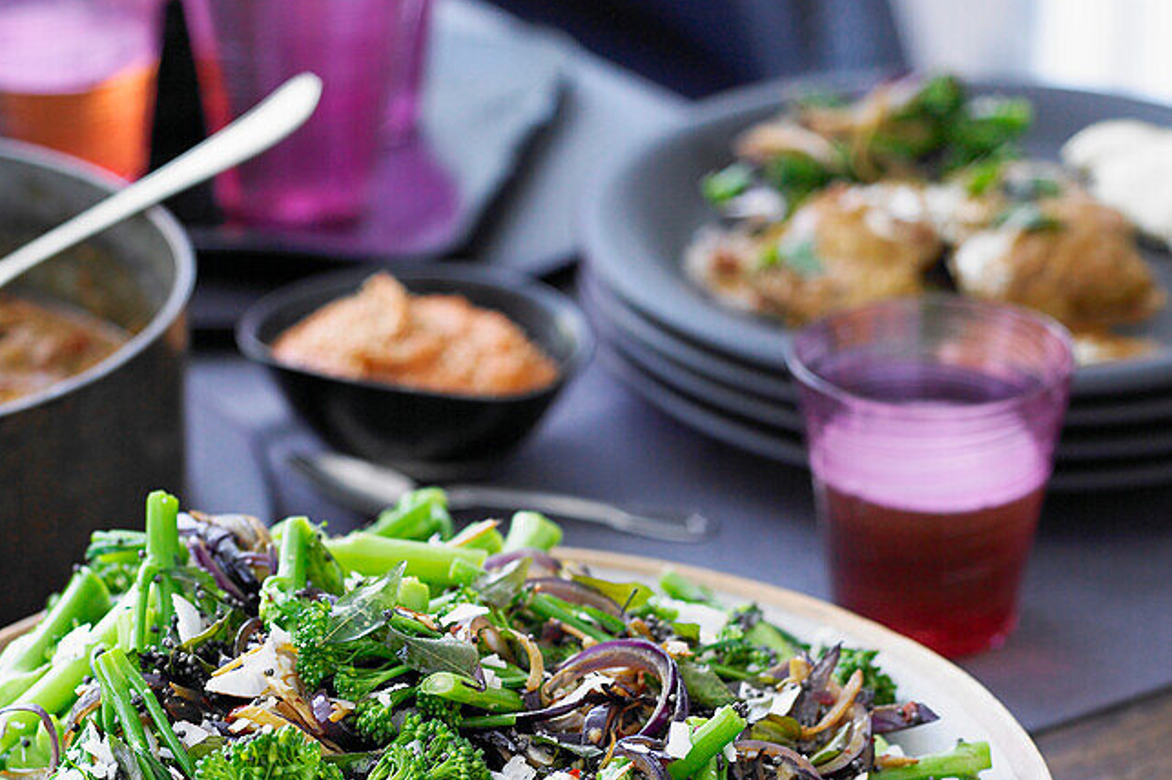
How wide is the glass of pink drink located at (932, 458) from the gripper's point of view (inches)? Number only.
2.7
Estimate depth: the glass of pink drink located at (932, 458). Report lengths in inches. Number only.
34.7
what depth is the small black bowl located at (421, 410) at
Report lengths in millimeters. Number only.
964
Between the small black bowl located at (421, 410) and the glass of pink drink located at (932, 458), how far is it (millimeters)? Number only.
169
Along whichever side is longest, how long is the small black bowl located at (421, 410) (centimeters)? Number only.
10.7
